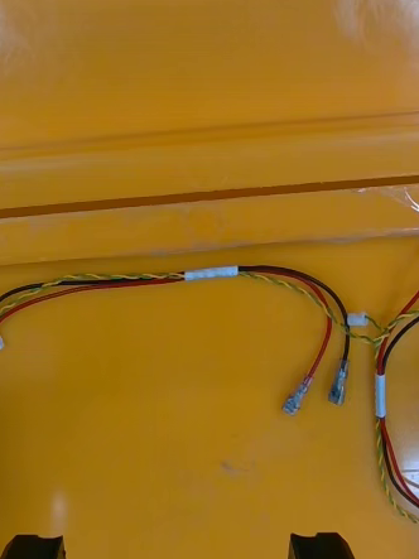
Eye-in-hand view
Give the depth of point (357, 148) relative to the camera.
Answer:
It's roughly 6.2in from the lens.
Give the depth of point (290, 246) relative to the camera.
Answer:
It's roughly 8.9in from the lens.
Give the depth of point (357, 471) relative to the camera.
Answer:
It's roughly 10.2in from the lens.
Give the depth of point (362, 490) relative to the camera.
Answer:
It's roughly 10.3in from the lens.
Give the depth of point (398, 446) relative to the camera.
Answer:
It's roughly 10.0in from the lens.
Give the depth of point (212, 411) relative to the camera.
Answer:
It's roughly 9.7in from the lens.
